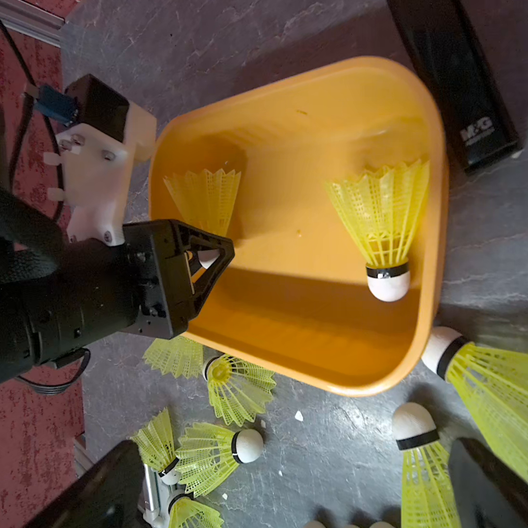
How far does the TCP still need to travel forward to reach the level of the yellow-green shuttlecock at (215, 449)? -> Approximately 14.7 centimetres.
do i go right to grab the yellow-green shuttlecock at (215, 449)? -> No.
